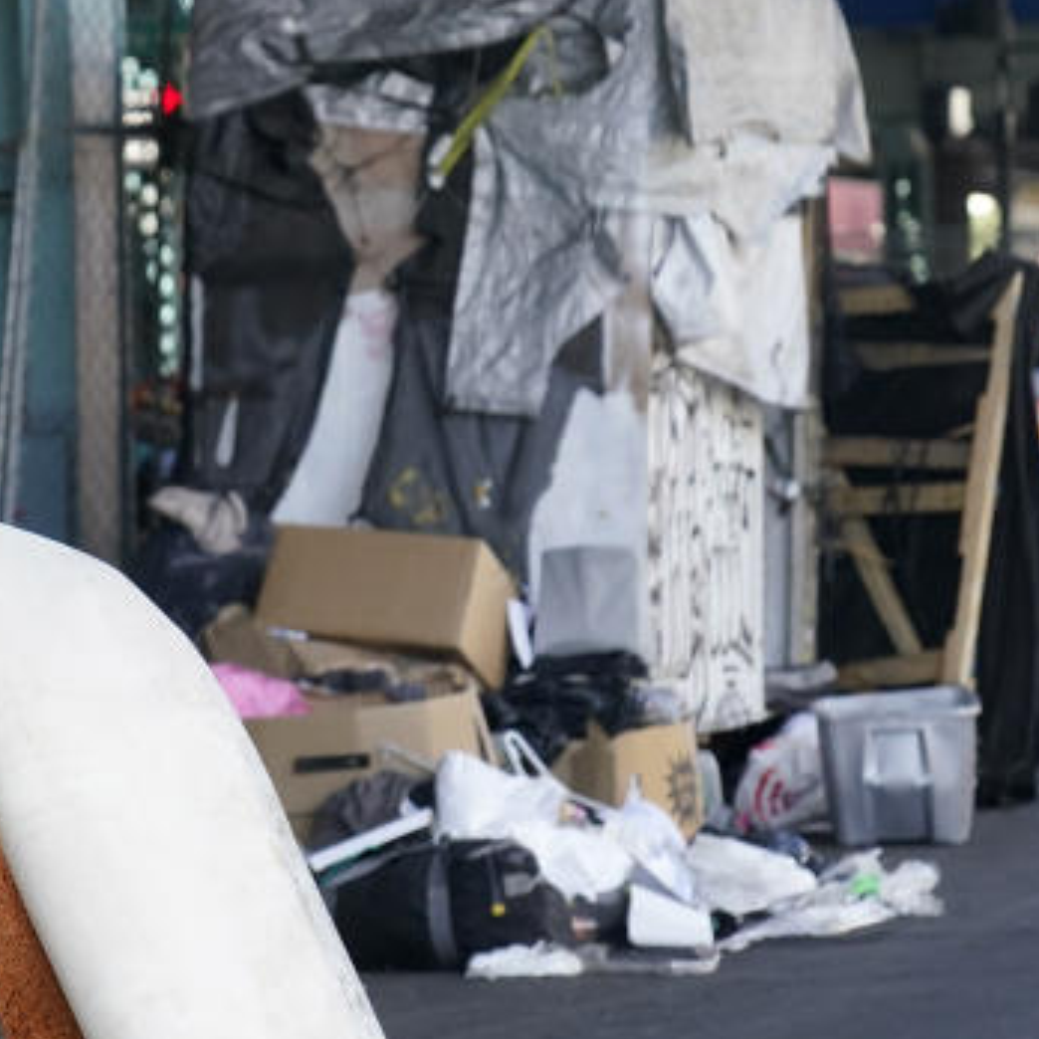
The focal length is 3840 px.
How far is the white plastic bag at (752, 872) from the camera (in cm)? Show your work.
Endpoints: (687, 855), (816, 887)
Actual size ≈ 38.4 cm
Size in pixels = √((816 − 687)² + (887 − 855)²) = 133 px
Distance = focal length × actual size ÷ size in pixels = 3840 × 38.4 ÷ 133 = 1108.7 cm
